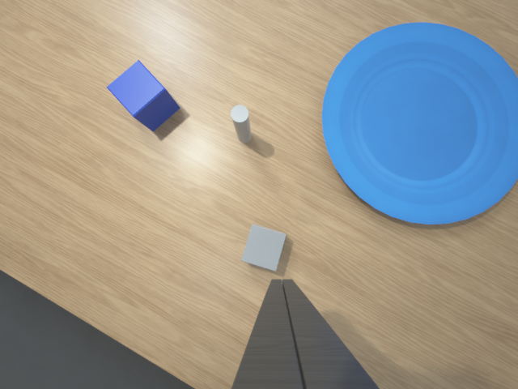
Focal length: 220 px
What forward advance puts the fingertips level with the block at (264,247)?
0.099 meters more.
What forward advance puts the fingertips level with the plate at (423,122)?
0.131 meters more.
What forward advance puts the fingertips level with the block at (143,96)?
0.081 meters more.
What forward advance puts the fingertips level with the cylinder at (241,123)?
0.067 meters more.
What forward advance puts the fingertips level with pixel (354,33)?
0.139 meters more.
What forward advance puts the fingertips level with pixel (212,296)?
0.120 meters more.
